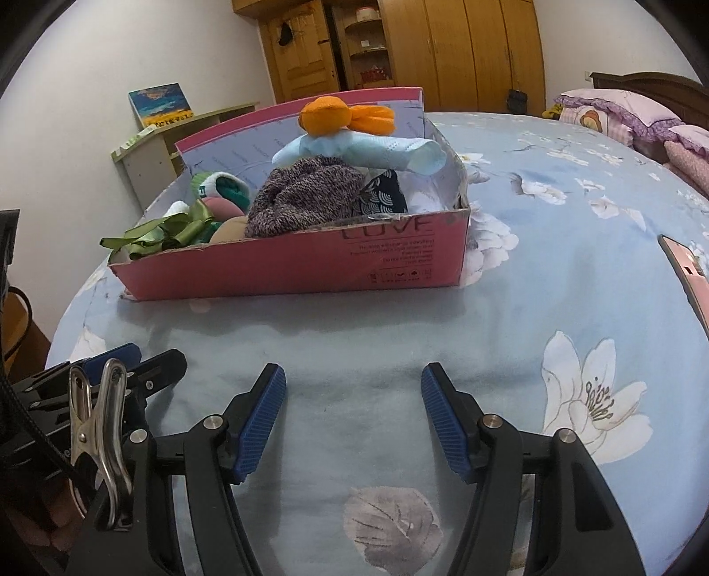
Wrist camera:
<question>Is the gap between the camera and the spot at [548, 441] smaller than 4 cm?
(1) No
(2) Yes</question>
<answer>(1)</answer>
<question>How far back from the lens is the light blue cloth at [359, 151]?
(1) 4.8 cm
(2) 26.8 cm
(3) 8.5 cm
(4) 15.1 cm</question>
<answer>(4)</answer>
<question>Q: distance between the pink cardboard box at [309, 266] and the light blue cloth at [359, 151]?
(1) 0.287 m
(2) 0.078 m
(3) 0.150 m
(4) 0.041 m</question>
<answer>(2)</answer>
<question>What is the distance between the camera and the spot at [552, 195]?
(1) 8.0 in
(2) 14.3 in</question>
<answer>(1)</answer>
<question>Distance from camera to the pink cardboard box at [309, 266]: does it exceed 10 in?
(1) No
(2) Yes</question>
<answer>(1)</answer>
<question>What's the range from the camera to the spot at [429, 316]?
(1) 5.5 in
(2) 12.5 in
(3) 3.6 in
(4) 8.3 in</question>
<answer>(1)</answer>
